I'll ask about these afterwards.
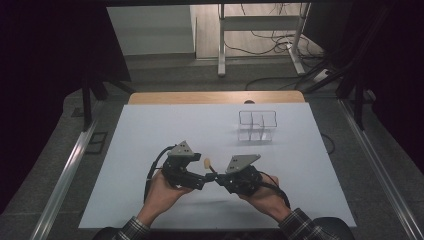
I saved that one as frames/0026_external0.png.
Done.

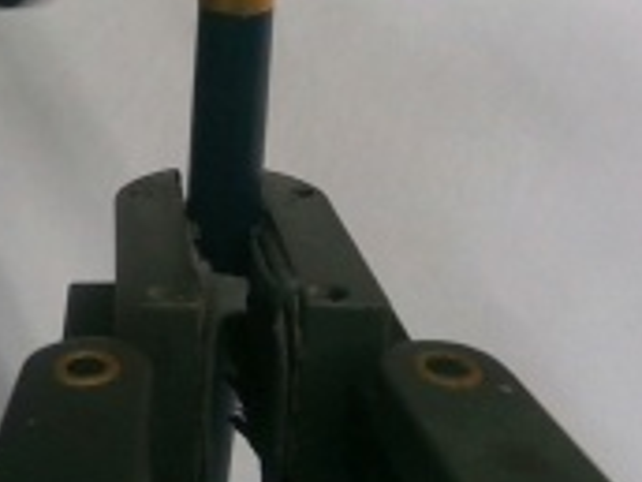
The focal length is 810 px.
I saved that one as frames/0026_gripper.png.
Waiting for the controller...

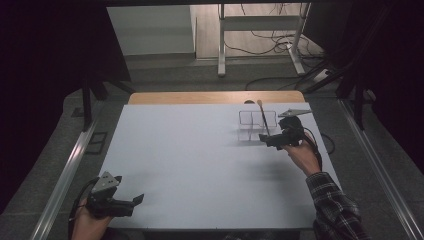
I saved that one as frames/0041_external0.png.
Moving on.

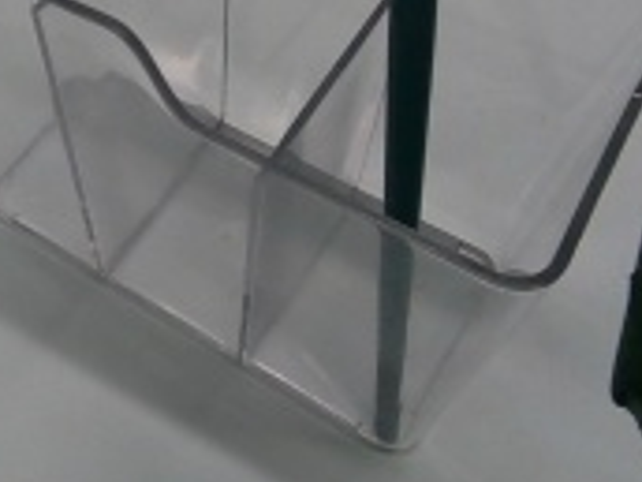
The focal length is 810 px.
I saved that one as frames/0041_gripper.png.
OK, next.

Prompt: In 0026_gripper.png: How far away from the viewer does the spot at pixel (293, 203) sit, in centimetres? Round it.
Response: 10 cm

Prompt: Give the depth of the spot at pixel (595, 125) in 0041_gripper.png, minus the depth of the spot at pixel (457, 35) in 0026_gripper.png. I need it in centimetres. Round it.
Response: -10 cm

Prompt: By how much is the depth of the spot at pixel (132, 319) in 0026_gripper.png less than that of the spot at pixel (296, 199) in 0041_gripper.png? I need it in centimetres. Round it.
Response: 5 cm

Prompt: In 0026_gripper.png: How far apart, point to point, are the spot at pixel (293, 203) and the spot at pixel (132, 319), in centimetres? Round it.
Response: 3 cm

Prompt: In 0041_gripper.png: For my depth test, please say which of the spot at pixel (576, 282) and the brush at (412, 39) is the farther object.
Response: the spot at pixel (576, 282)

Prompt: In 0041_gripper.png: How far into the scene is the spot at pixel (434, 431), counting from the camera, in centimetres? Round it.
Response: 20 cm

